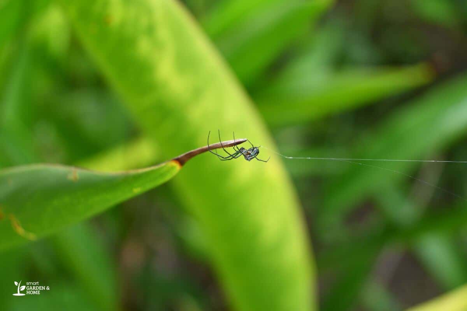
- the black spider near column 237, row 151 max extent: 0.02 m
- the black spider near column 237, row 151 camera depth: 0.21 m
